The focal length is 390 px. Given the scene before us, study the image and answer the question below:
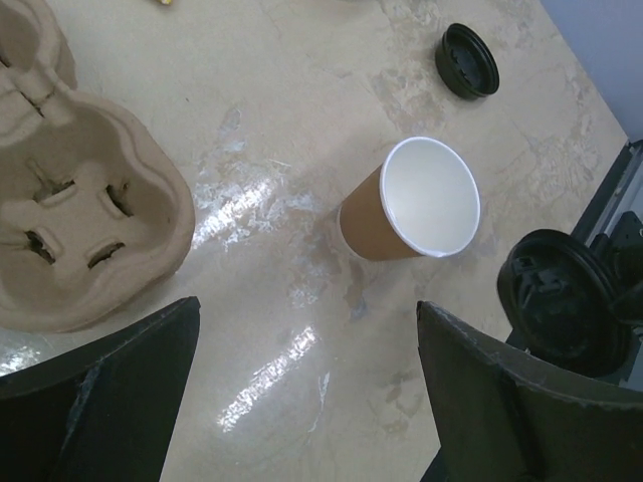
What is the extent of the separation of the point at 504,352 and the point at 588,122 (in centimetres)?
62.3

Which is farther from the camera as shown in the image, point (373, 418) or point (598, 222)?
point (598, 222)

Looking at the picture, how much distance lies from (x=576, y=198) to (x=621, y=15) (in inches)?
11.93

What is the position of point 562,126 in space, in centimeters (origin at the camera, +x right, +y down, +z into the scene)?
(32.4, -16.3, 53.6)

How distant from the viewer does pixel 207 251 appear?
0.947ft

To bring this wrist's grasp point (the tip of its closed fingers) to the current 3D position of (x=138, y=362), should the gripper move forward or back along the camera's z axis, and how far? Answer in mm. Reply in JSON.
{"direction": "back", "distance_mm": 50}

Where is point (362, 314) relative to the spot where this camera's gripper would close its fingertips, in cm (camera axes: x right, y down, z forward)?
(3.7, 3.6, 18.6)

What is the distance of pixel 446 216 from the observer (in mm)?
307

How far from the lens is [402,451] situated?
32.4 centimetres

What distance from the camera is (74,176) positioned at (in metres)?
0.222

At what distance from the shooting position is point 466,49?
472 mm

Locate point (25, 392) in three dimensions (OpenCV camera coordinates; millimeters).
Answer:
(-51, 25, 65)

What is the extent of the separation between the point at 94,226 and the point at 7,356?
9.3 cm

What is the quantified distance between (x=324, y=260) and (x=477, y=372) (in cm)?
24.3

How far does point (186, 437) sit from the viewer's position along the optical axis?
0.256 metres

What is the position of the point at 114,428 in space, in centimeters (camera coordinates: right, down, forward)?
(-4.9, 4.2, 8.8)

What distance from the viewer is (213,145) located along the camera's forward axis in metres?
0.308

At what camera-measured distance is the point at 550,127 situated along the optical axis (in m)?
0.523

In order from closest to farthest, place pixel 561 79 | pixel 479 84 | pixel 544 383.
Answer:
pixel 544 383, pixel 479 84, pixel 561 79

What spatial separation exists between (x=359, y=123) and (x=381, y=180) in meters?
0.140

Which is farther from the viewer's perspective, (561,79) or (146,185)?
(561,79)

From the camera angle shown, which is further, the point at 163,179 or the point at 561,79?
the point at 561,79

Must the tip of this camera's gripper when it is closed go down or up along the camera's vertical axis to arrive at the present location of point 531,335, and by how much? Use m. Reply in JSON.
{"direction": "down", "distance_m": 0.026}

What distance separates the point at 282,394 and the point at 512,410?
0.789 feet

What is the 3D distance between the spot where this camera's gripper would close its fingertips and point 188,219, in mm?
91

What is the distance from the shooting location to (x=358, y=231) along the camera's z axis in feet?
1.014

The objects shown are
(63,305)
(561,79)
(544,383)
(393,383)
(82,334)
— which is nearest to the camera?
(544,383)
